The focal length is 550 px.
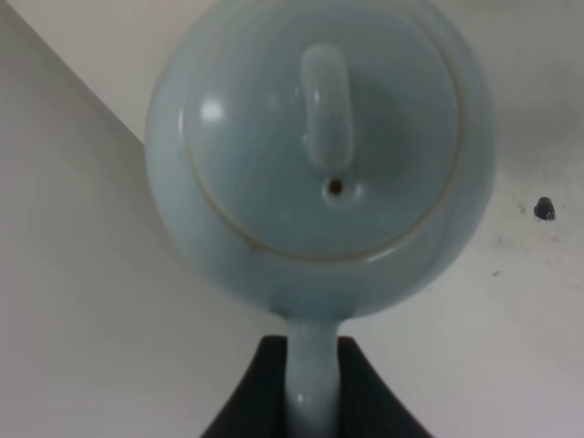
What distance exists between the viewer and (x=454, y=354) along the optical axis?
32.6 cm

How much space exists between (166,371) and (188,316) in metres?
0.040

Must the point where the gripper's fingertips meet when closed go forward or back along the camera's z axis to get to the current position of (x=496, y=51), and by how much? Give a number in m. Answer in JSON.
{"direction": "forward", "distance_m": 0.066}

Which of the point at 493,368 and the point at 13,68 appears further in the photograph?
the point at 13,68

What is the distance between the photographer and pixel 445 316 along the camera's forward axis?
0.306m

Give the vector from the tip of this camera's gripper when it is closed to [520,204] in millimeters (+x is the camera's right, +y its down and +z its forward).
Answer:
(88, -37, 105)

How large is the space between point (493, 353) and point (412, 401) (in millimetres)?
103

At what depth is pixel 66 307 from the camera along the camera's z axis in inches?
14.05

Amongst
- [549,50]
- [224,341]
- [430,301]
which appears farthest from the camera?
[224,341]

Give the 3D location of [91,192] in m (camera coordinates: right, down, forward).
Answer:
(-0.140, -0.020, 0.380)

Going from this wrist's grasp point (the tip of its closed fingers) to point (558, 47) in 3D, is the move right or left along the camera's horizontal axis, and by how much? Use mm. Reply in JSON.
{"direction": "right", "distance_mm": 80}

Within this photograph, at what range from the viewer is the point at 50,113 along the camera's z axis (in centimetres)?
37.5

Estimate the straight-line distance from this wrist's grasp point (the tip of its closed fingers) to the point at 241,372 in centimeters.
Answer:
29.5

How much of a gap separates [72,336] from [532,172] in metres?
0.287

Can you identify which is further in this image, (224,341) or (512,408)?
(224,341)

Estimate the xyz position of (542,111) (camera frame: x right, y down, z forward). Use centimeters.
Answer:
(8.6, -3.9, 19.6)

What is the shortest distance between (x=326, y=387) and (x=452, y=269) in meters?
0.192

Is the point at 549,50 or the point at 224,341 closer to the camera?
the point at 549,50

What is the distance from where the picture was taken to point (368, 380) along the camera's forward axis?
0.328 feet

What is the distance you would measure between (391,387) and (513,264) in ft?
0.571

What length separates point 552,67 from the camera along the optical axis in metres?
0.184

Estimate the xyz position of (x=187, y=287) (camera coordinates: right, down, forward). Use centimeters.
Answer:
(-7.8, 4.7, 39.7)

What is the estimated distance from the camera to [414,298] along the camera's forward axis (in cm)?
31.0

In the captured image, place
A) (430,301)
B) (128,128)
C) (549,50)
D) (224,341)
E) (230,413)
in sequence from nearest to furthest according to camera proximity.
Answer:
(230,413), (549,50), (430,301), (128,128), (224,341)

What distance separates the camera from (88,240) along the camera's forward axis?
14.66 inches

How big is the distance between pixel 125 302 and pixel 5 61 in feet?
0.580

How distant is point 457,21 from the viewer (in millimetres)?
190
